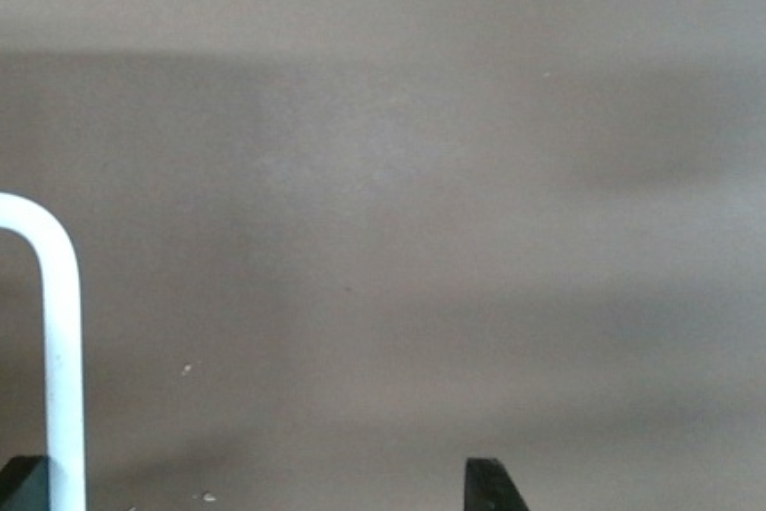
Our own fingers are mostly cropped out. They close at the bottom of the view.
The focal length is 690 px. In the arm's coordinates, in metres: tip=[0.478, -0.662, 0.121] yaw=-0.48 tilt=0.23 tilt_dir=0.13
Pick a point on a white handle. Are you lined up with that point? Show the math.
White handle: at (63, 410)
Where the gripper would land: (220, 398)
Gap right in the picture ~ -0.042 m
Gap up in the picture ~ 0.027 m
Picture right, in the arm's axes = (cos(yaw), sin(yaw)) = (cos(-0.48), sin(-0.48)) = (0.887, -0.462)
Picture up, in the arm's axes = (-sin(yaw), cos(yaw)) = (0.462, 0.887)
Move = gap right * picture right + gap up * picture up = -0.042 * (0.887, -0.462) + 0.027 * (0.462, 0.887) = (-0.025, 0.043) m
Goal = tip + move = (0.478, -0.662) + (-0.025, 0.043) = (0.453, -0.619) m
Length of the move = sqrt((-0.025)**2 + 0.043**2) = 0.050 m
Lined up (within 0.02 m)? 0.050 >= 0.02, so no
